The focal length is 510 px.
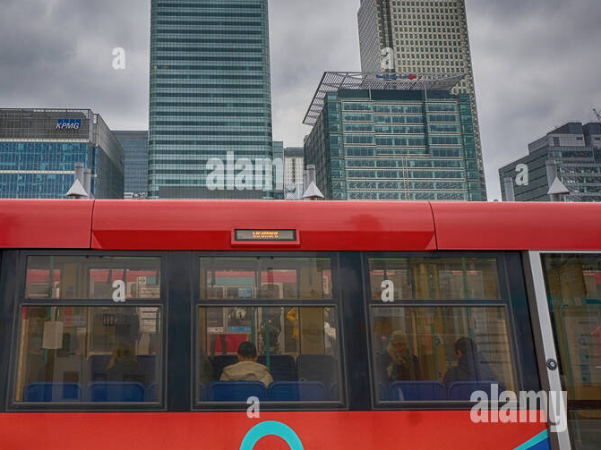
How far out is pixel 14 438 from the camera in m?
4.44

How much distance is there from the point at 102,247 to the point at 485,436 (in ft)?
13.2

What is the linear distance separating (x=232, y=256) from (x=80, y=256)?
1.47 m

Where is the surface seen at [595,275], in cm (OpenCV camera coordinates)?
(294, 52, 548)

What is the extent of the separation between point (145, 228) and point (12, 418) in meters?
2.09

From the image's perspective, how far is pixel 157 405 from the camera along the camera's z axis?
15.3ft

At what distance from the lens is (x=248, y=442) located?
470 cm

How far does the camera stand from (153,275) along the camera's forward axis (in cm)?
482

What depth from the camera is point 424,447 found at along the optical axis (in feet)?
16.1

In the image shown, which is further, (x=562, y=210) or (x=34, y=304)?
(x=562, y=210)

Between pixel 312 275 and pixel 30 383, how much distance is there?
2.82 metres

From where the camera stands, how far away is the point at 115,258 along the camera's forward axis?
482 cm

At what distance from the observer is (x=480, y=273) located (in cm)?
528

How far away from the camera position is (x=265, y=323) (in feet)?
16.0

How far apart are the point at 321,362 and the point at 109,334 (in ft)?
6.63

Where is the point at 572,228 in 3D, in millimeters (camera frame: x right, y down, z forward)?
(2729, 37, 5471)

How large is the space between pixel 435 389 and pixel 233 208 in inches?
103

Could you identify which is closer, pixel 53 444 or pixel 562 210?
pixel 53 444

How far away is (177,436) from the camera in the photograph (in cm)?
463

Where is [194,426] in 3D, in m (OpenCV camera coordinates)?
(-0.99, 1.85, 4.66)
